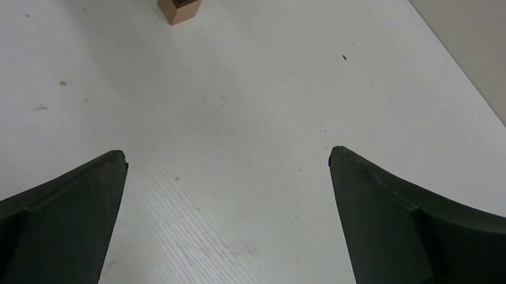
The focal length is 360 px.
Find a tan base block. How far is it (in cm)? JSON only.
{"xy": [175, 15], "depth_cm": 35.1}
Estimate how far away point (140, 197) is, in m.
0.299
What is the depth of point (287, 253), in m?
0.332
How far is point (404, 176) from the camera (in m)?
0.420
